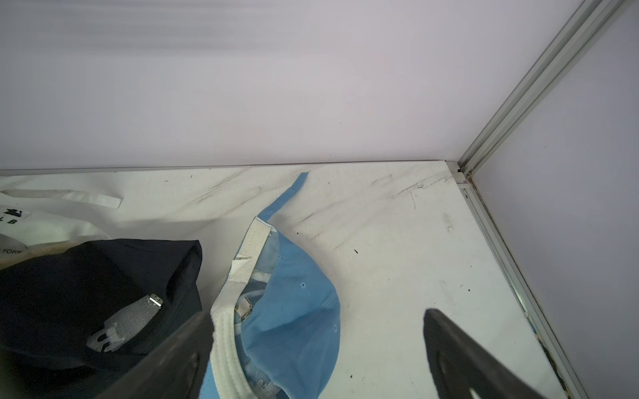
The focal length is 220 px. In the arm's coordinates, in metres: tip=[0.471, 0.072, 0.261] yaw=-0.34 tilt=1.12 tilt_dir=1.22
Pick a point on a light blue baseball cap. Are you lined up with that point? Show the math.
Light blue baseball cap: at (276, 305)
Spot straight below the gripper: (309, 356)
Error right in the image: about -0.041 m
Error up in the image: about 0.047 m
Image right, in the arm's axes = (cos(yaw), sin(yaw)) = (cos(-0.34), sin(-0.34)) = (0.943, -0.333)
Image up, in the arm's axes = (-sin(yaw), cos(yaw)) = (0.333, 0.943)
Move = error right * image right + error up * image up = -0.041 * (0.943, -0.333) + 0.047 * (0.333, 0.943) = (-0.023, 0.058) m
Goal = tip + move = (0.471, 0.072) + (-0.023, 0.058) = (0.448, 0.130) m
Length of the move = sqrt((-0.023)^2 + 0.058^2) = 0.062 m
Lined up (within 0.02 m)? 0.062 >= 0.02, so no
